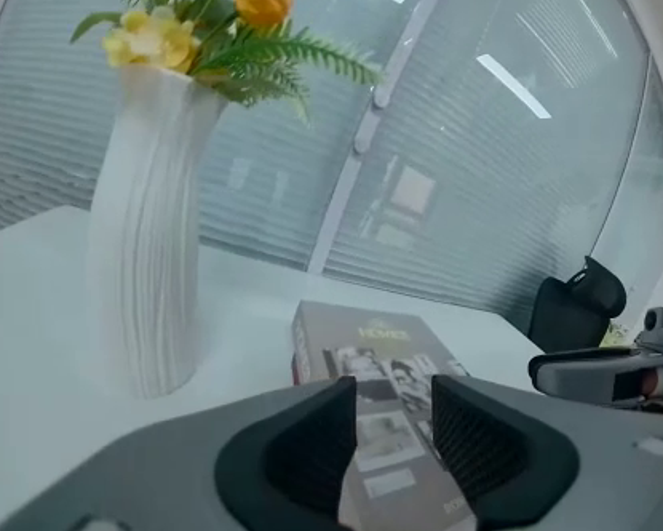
Quick check: how far is the spot at pixel (347, 373) from the top book at (369, 347) in centimetres? Just the number. 4.4
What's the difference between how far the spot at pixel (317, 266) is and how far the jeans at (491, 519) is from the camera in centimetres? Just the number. not in frame
